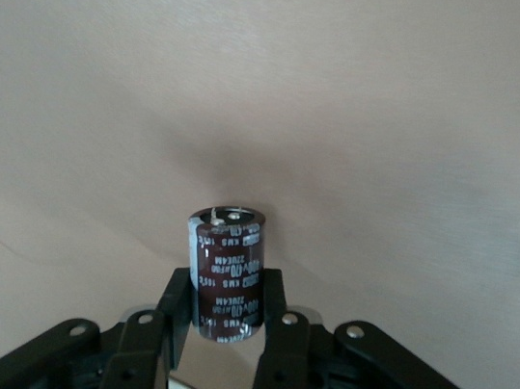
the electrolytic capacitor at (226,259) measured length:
2.0 inches
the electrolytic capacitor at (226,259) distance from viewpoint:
5.3 inches
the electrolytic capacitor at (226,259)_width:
1.1 inches
